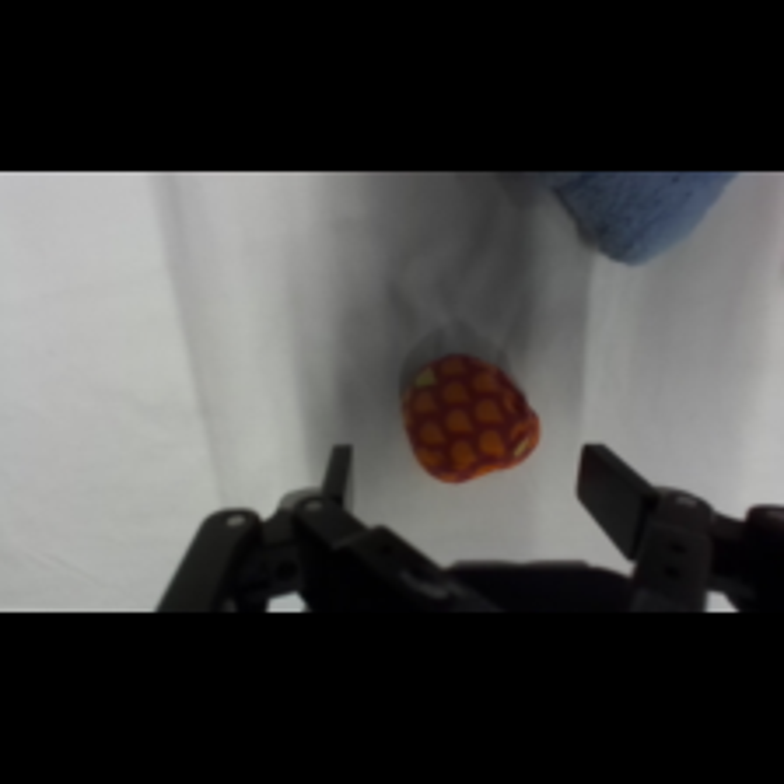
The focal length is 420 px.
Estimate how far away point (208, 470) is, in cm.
25.8
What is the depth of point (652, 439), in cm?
23.9
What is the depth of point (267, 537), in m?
0.105
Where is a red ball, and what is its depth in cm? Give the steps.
Location: (467, 418)
Endpoints: (448, 354), (488, 474)
Size in pixels = √((488 − 448)² + (474 − 354)²) = 126 px
True size ≈ 6.2 cm
Depth = focal length × true size / size in pixels = 420 × 6.2 / 126 = 20.7 cm
